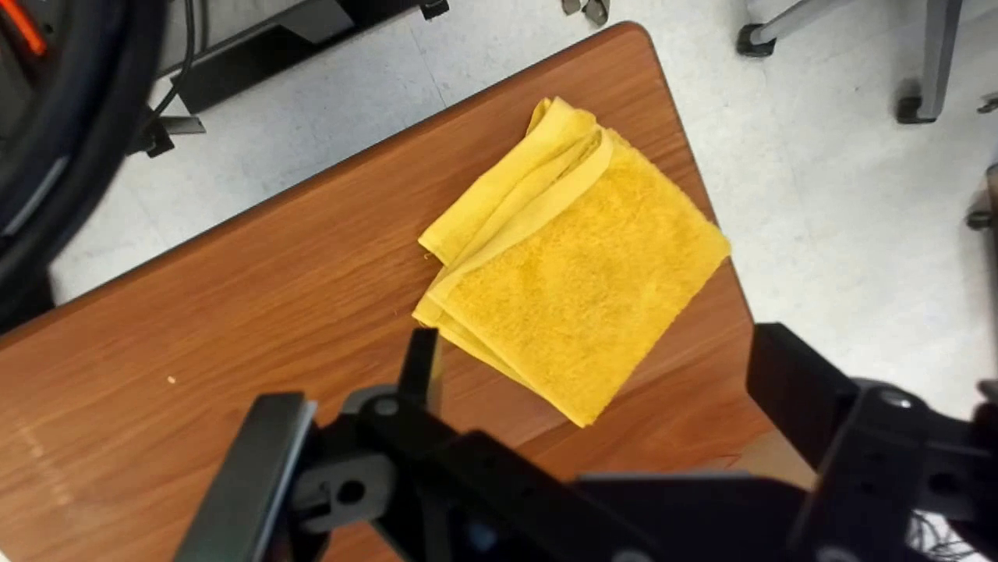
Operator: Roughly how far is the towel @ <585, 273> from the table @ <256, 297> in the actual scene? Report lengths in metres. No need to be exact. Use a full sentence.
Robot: In the real scene, the towel @ <585, 273> and the table @ <256, 297> are separated by 0.23 m, point to point.
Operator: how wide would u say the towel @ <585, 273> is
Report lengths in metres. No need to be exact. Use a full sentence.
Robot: From the image, the width of the towel @ <585, 273> is estimated at 0.18 m.
